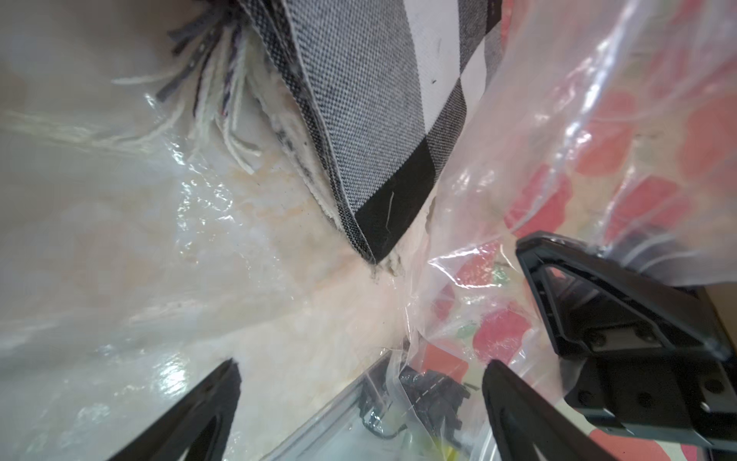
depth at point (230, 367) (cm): 8.9
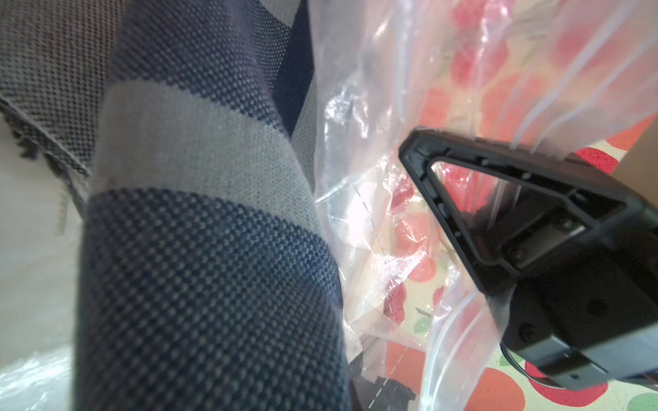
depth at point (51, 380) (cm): 15.5
